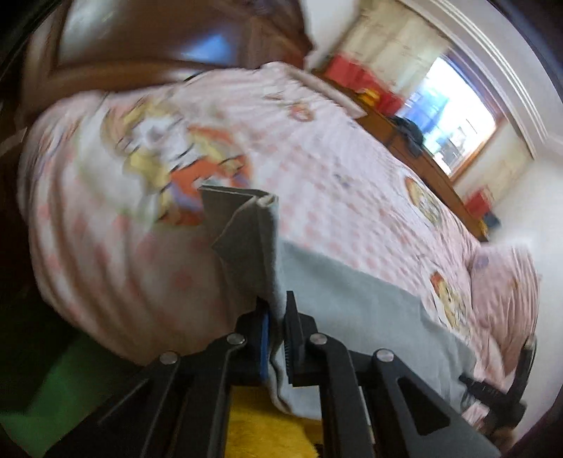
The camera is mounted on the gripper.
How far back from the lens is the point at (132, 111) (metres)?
0.210m
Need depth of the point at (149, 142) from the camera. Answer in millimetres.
202mm
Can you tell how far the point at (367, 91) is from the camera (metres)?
1.763m
